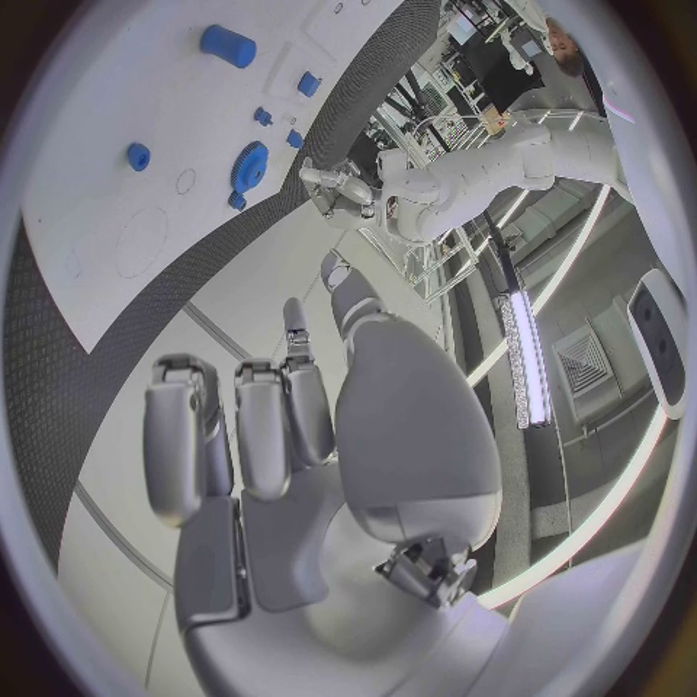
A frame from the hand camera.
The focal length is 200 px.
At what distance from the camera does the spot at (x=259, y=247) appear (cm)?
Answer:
It's 104.0 cm away.
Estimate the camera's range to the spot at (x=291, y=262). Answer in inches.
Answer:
It's 48.0 in away.
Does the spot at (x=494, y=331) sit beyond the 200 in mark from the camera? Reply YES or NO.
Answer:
NO
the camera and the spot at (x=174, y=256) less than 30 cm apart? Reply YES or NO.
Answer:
YES
